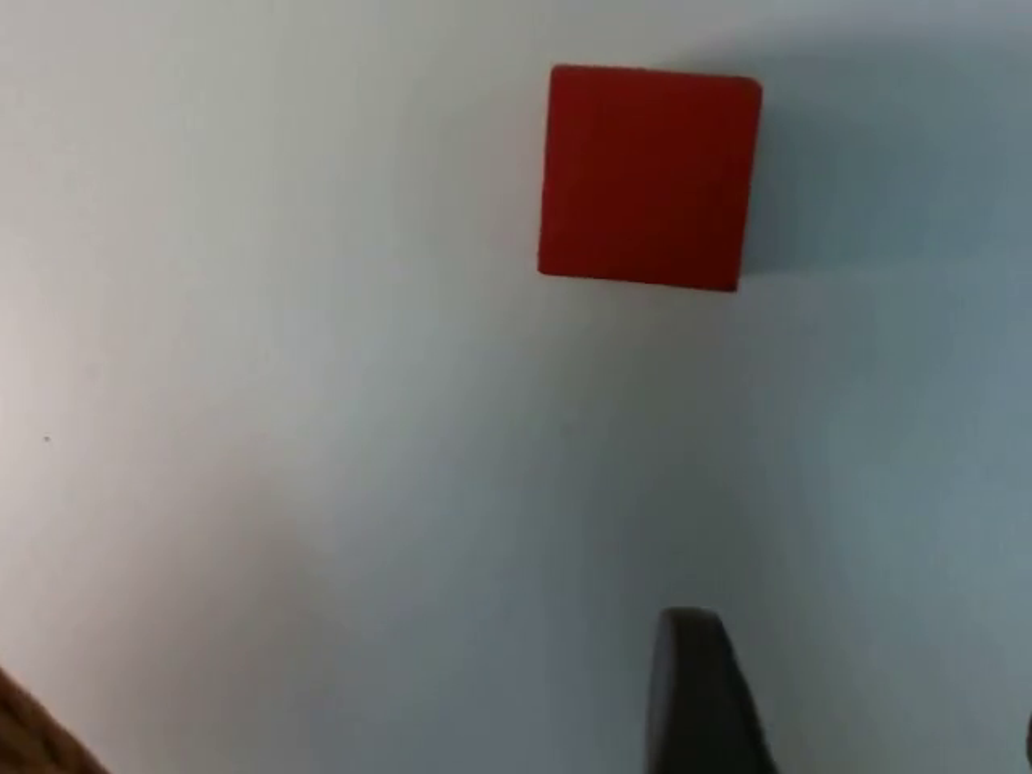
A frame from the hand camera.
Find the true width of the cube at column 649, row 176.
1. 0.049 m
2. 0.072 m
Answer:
1
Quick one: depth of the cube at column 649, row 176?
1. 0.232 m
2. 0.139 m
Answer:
1
